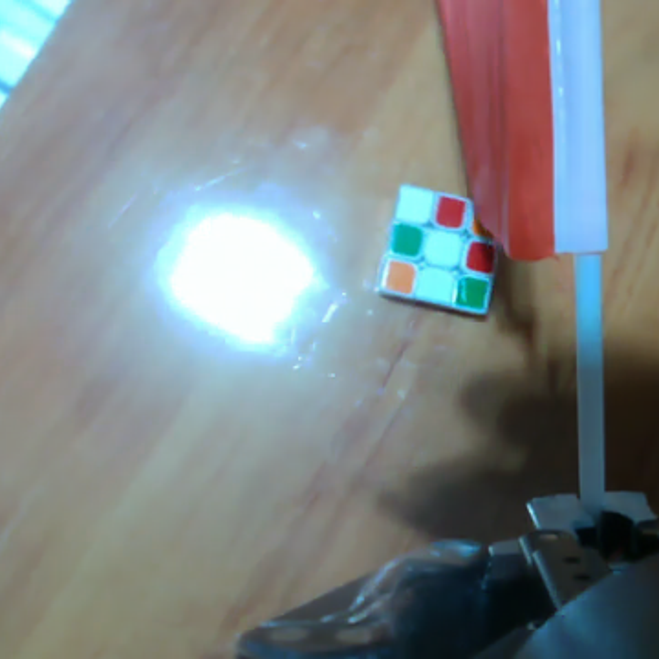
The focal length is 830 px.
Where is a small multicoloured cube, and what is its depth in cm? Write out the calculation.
Location: (436, 271)
Edges: (431, 303), (454, 196)
Span in the image = √((454 − 431)² + (303 − 196)²) = 109 px
Real span ≈ 5.4 cm
Distance = focal length × real span ÷ span in the image = 830 × 5.4 ÷ 109 = 41.1 cm
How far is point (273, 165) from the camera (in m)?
0.455
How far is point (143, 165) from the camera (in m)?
0.447
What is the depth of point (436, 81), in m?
0.465
